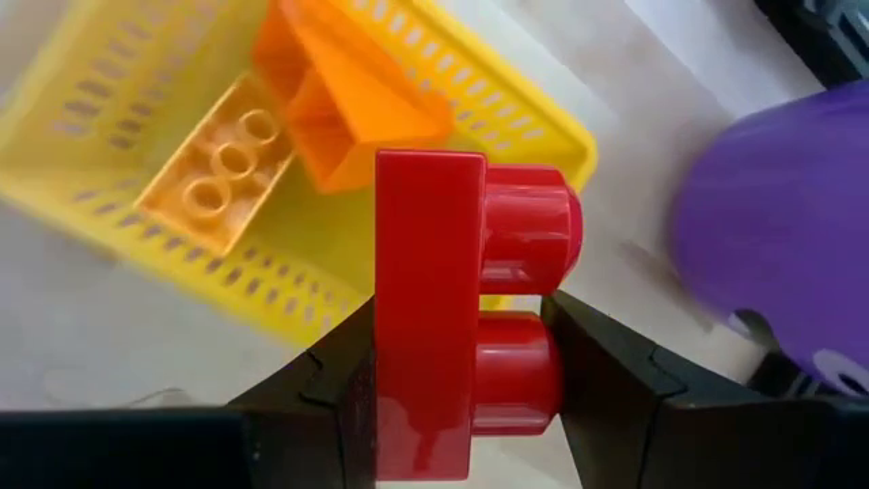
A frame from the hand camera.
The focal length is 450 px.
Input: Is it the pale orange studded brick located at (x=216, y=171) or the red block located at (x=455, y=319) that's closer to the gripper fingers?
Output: The red block.
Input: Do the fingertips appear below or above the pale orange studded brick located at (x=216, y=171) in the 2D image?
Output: Below.
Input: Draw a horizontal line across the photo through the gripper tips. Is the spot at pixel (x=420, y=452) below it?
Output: Yes.
